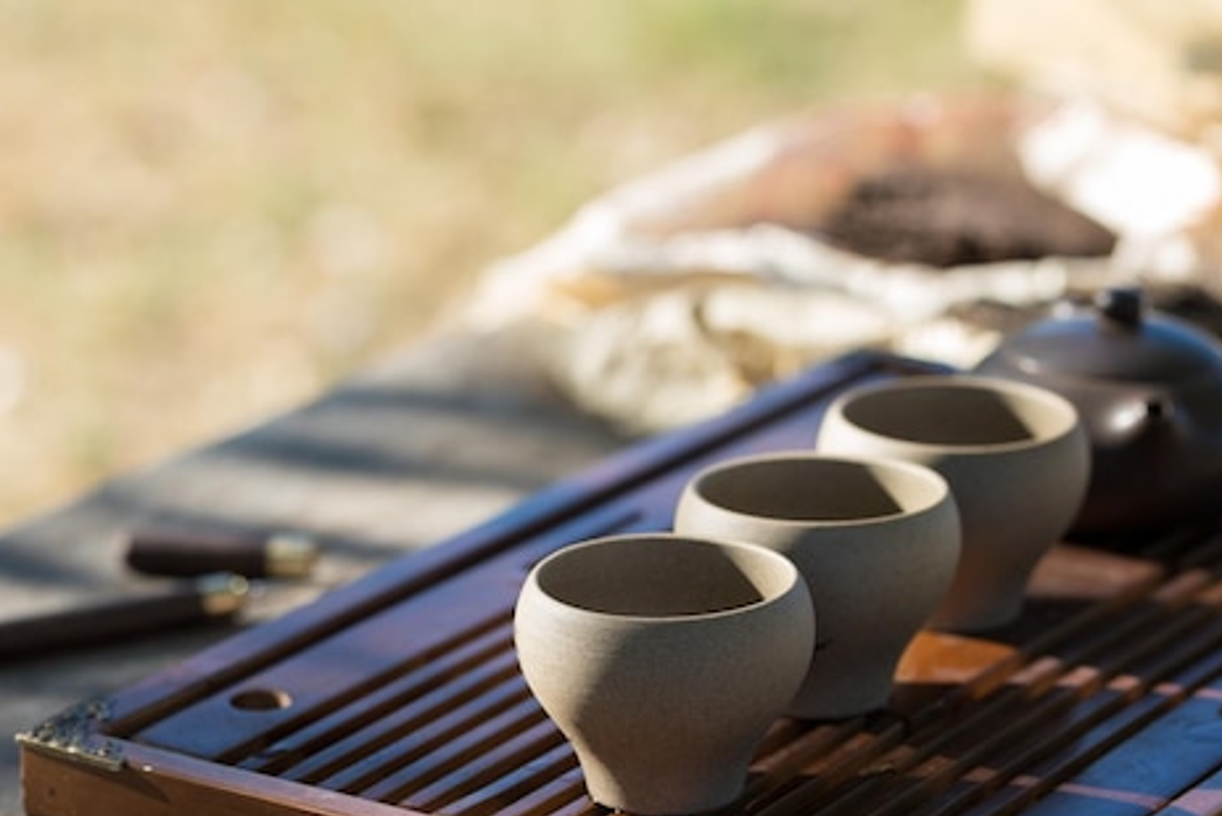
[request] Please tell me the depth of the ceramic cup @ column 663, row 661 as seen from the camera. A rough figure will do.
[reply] Its depth is about 35 inches.
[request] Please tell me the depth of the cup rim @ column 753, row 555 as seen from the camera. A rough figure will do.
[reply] Its depth is about 37 inches.
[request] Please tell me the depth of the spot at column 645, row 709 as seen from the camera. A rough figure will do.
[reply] Its depth is about 35 inches.
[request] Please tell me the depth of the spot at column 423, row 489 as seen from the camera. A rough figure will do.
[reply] Its depth is about 51 inches.
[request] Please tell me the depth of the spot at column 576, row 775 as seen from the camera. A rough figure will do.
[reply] Its depth is about 37 inches.
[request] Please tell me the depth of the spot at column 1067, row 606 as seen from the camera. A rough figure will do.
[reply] Its depth is about 41 inches.
